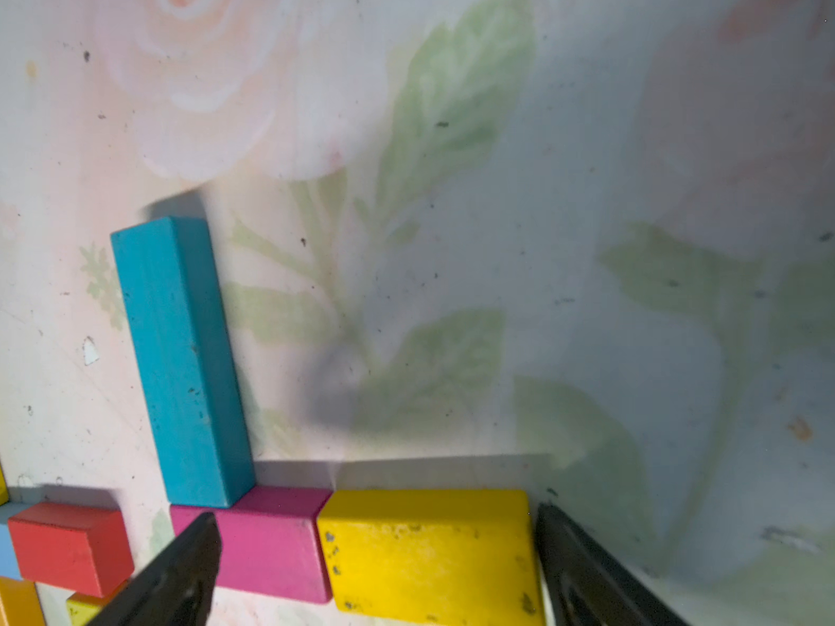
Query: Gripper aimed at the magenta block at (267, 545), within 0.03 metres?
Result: nope
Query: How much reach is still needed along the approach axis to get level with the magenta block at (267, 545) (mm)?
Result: approx. 9 millimetres
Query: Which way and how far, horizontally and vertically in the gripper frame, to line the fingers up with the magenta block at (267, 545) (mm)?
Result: 32 millimetres left, 25 millimetres down
